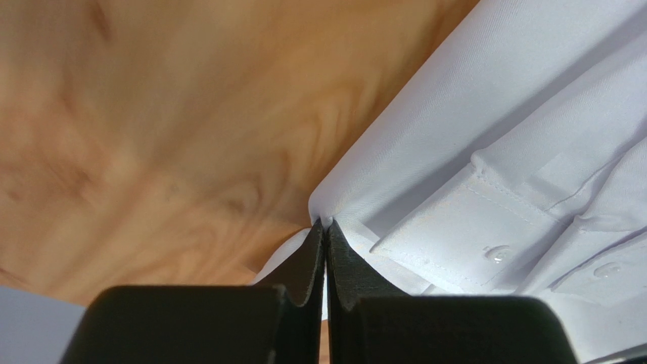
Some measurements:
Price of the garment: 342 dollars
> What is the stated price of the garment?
The stated price of the garment is 342 dollars.
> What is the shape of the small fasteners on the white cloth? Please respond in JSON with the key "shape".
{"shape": "round"}
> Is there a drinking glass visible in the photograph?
No, there is none.
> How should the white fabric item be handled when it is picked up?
It should be grasped gently by a fold and lifted slowly so that the cloth is not pulled or snagged.
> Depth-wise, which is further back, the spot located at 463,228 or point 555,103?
the spot located at 463,228
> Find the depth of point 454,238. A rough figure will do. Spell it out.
fifteen centimetres
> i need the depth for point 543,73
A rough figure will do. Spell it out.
ten centimetres
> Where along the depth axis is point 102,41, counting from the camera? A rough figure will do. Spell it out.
nine centimetres
